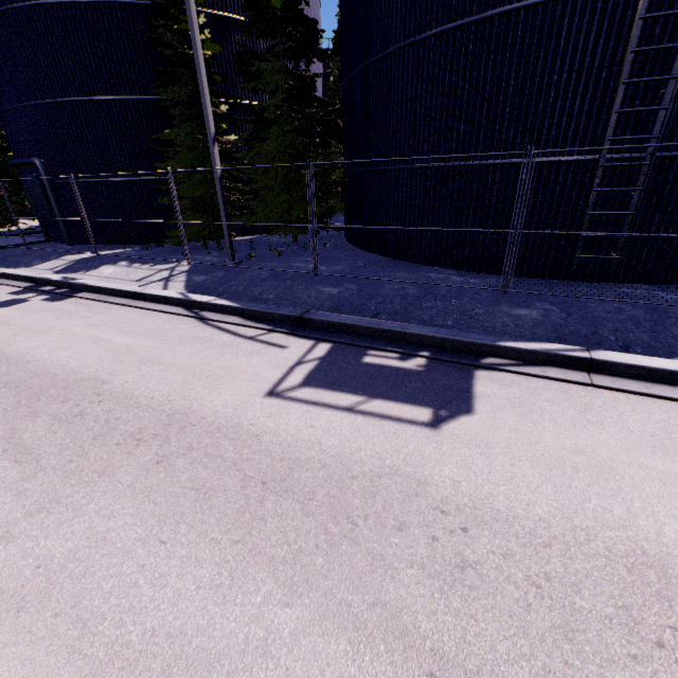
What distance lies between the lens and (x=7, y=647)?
231 cm

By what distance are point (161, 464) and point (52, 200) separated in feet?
62.1

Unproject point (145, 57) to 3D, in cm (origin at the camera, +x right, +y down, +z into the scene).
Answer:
(-800, -1164, 1402)

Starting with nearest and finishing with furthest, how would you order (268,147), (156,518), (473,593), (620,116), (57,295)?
(473,593) → (156,518) → (620,116) → (57,295) → (268,147)

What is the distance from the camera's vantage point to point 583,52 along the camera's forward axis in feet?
24.1

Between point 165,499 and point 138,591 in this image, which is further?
point 165,499

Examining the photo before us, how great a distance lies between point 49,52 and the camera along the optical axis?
45.2 feet

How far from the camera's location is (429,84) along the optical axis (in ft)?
30.7

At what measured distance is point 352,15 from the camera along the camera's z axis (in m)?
11.4

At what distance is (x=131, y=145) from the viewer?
49.7 ft

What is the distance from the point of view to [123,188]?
51.9 ft

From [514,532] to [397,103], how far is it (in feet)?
37.7

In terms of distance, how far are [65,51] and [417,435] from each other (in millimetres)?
20021

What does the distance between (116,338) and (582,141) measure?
1128 centimetres

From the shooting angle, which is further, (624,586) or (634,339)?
(634,339)

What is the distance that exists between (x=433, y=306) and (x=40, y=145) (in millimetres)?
19565

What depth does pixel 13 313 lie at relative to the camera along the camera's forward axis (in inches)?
336

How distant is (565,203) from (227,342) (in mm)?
8805

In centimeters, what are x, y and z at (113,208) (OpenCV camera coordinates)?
(-1078, -627, 1623)

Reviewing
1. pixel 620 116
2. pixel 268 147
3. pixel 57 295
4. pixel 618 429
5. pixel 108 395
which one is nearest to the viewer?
pixel 618 429

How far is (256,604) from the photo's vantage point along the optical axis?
2500mm

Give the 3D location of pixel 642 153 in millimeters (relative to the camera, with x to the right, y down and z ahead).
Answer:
(6844, -4193, 7645)

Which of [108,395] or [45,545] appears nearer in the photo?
[45,545]
